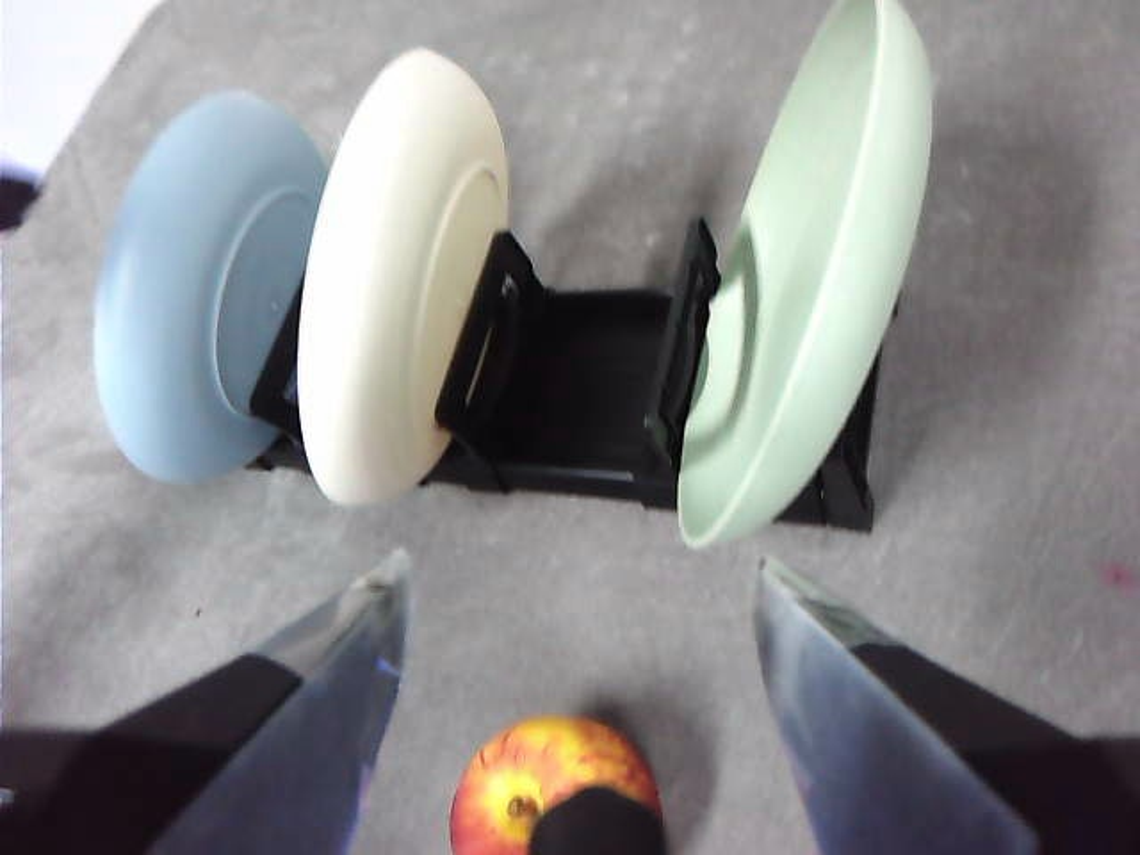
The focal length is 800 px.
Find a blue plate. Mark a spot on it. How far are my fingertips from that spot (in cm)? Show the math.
Where the fingertips would meet: at (590, 618), depth ≈ 12.3 cm
Blue plate: at (203, 266), depth ≈ 35.9 cm
Ahead = object depth - fingertip depth = 35.9 - 12.3 = 23.6 cm
Right of the fingertips ≈ -17.0 cm
Down from the fingertips ≈ -10.0 cm
Distance = sqrt(ahead^2 + right^2 + down^2) = sqrt(23.6^2 + (-17.0)^2 + (-10.0)^2) = 30.8 cm
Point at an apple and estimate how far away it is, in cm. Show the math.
Position in the image: (537, 765)
Edge pixels: (453, 807), (638, 755)
Apparent size = sqrt((638 - 453)^2 + (807 - 755)^2) = 192 px
Actual size ≈ 6.9 cm
Distance = focal length * actual size / apparent size = 800 * 6.9 / 192 = 28.8 cm
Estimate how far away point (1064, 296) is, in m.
0.34
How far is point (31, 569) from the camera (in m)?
0.54
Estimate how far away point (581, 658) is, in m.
0.36
